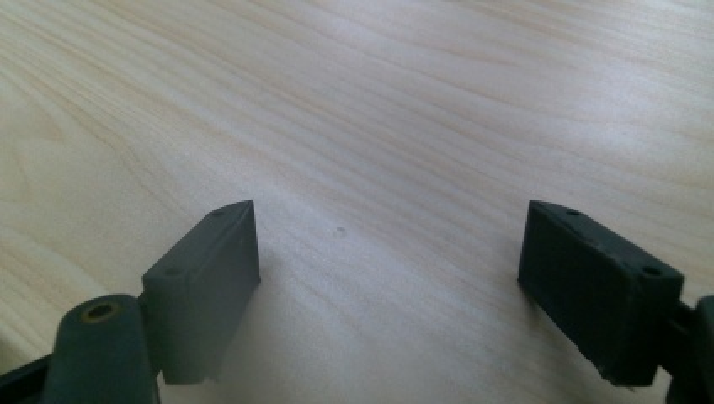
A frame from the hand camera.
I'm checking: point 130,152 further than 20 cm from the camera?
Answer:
No
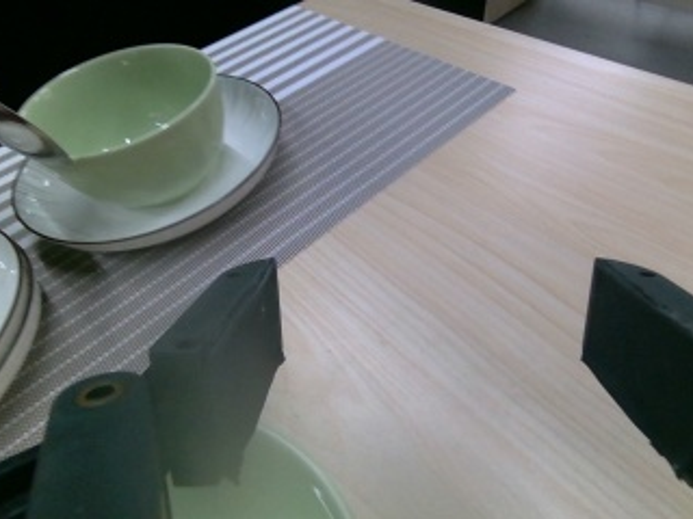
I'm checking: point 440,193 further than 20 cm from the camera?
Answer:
Yes
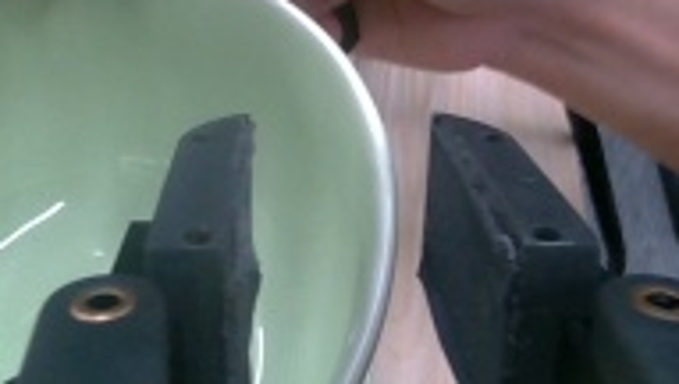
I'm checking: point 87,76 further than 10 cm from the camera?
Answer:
Yes
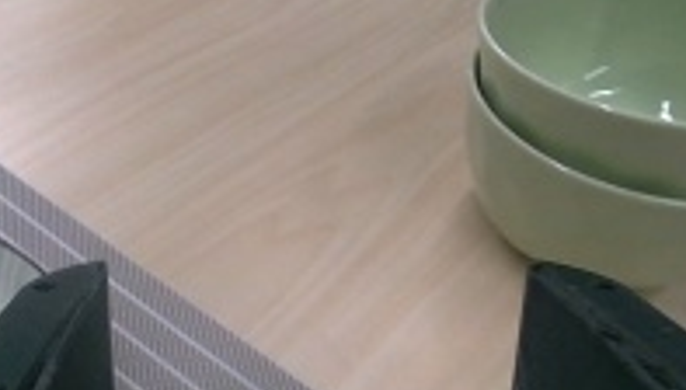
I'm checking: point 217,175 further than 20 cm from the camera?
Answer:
Yes
